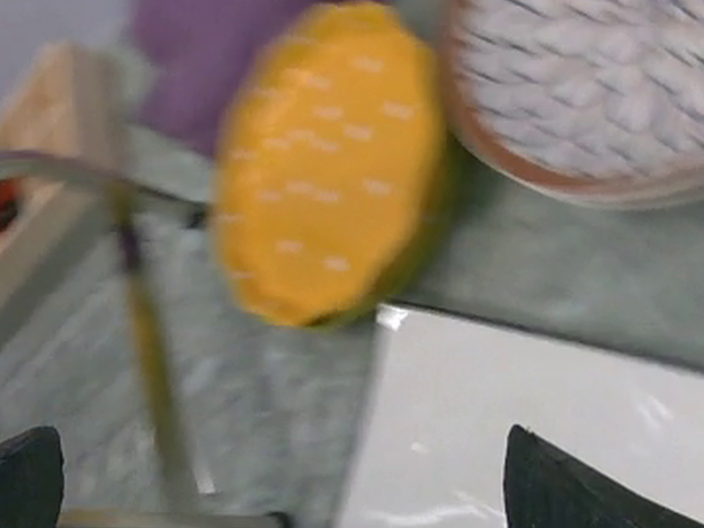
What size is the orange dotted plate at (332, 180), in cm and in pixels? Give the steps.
Real span ~ 19.0 cm
Edge pixels: (316, 322), (353, 3)
Span in the image = sqrt((353 - 316)**2 + (322 - 3)**2) = 321 px
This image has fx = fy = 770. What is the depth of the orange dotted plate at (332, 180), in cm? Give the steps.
Distance = focal length * real span / span in the image = 770 * 19.0 / 321 = 45.6 cm
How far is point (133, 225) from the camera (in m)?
0.558
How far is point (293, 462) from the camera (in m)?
0.491
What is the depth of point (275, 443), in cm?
50.5
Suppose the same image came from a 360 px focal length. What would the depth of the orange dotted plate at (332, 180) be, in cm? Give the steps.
Distance = focal length * real span / span in the image = 360 * 19.0 / 321 = 21.3 cm
